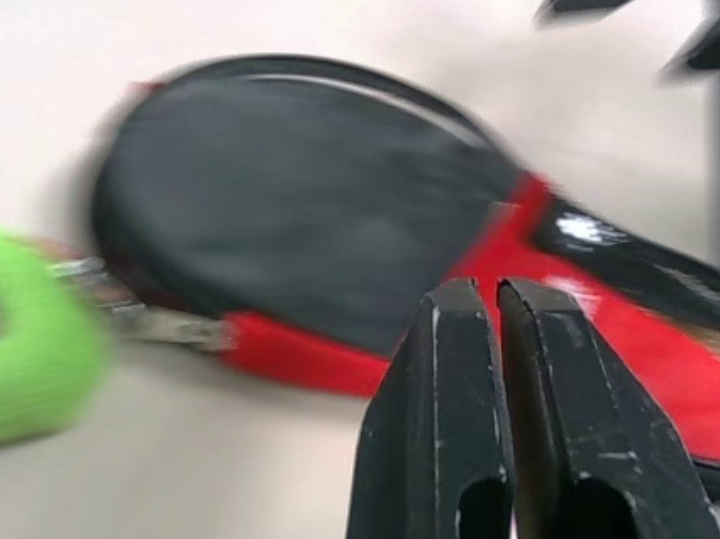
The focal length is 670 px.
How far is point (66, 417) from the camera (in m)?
0.191
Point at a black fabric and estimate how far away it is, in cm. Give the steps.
Position in the image: (266, 188)
Opposite edges: (111, 154), (477, 234)
Apparent span = sqrt((477 - 111)^2 + (234 - 154)^2) = 375 px
Physical span ≈ 14.4 cm
Distance from the camera = focal length * physical span / apparent span = 670 * 14.4 / 375 = 25.7 cm
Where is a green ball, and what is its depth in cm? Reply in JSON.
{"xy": [17, 377], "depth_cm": 17.9}
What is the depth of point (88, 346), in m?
0.199
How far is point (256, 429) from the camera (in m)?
0.203
